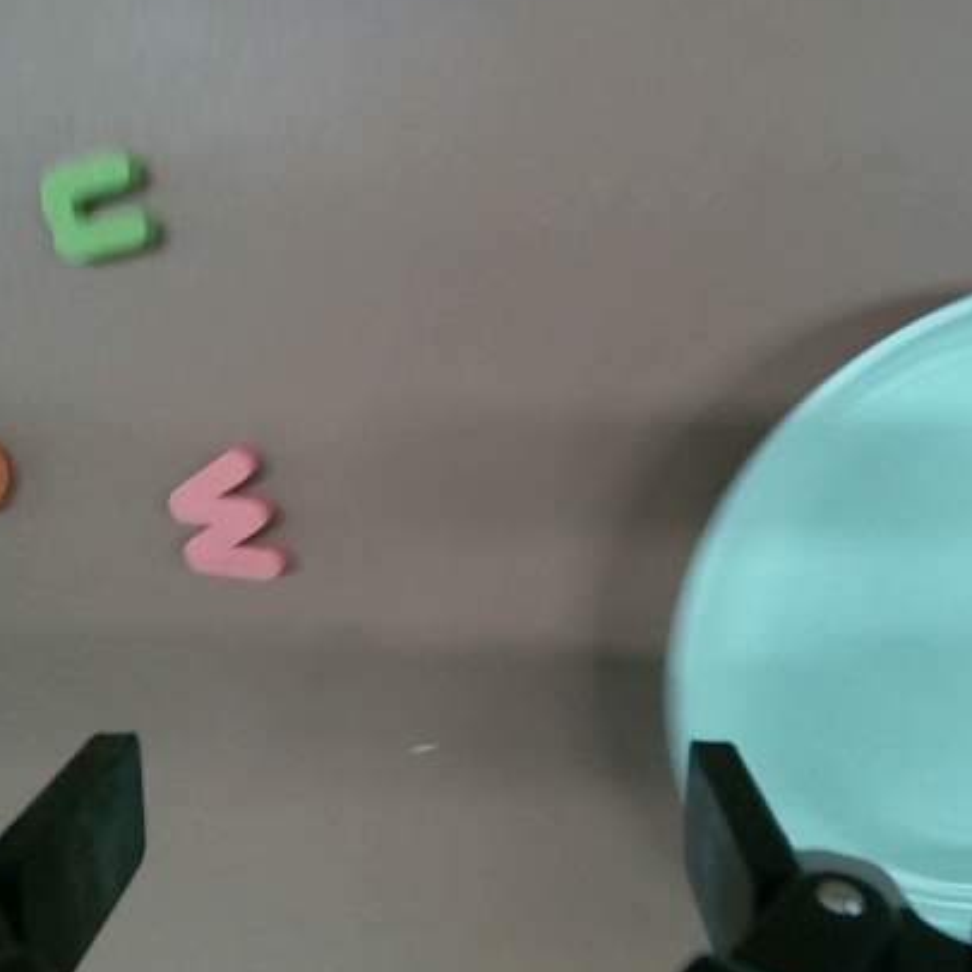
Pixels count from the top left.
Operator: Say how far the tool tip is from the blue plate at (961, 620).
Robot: 16.2 cm
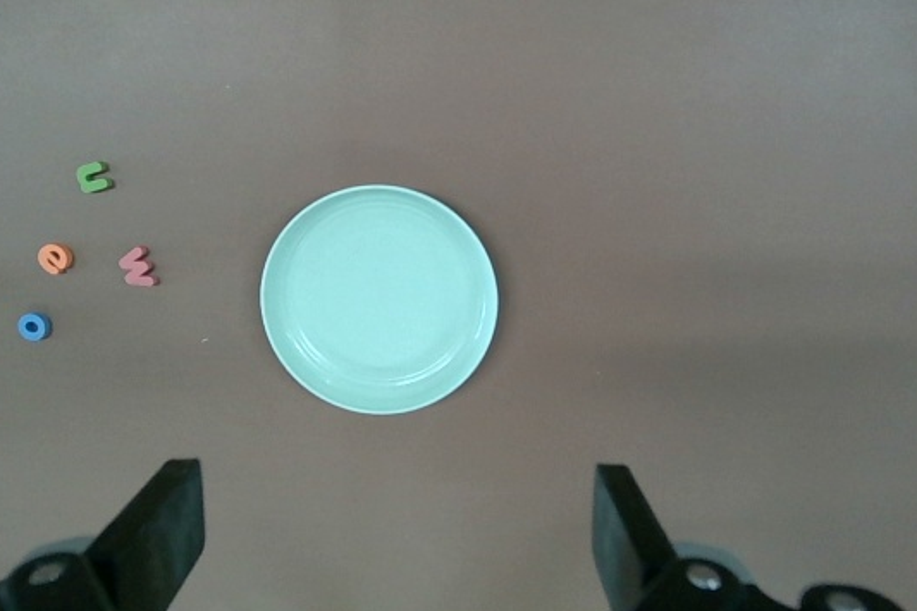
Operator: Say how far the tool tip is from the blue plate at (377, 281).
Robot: 41.4 cm
